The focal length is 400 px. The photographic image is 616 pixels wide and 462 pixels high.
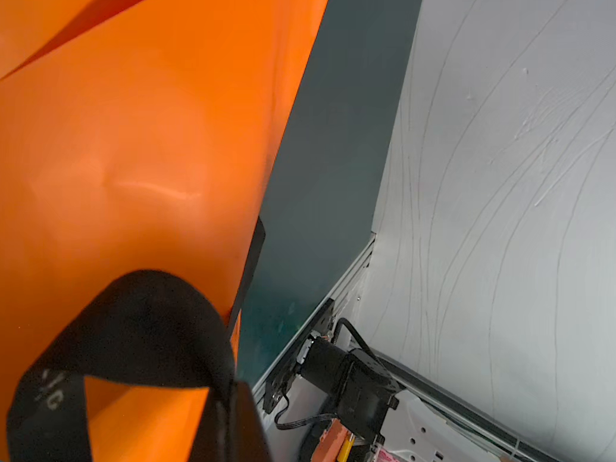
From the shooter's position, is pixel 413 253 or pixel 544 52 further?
pixel 413 253

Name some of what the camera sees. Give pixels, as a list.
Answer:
- black ribbon [138,322]

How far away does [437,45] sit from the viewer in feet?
2.151

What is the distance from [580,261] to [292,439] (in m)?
0.550

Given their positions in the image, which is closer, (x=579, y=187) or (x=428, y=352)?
(x=579, y=187)

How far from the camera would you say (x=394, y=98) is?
0.626 meters

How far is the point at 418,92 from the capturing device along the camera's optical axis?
2.290 ft

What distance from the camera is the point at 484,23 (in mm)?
621

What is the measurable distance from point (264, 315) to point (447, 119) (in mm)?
444

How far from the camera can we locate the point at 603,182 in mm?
651

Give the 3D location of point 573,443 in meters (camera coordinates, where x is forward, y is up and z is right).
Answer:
(0.849, -0.337, 0.442)

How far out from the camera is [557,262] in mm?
722

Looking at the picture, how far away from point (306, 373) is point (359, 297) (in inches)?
11.79

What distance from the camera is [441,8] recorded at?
63.1 cm

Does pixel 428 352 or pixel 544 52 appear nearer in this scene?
pixel 544 52

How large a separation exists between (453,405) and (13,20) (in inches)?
38.64

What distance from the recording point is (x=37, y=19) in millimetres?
84

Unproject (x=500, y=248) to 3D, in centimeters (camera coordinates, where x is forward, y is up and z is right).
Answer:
(75.2, -2.1, 30.7)
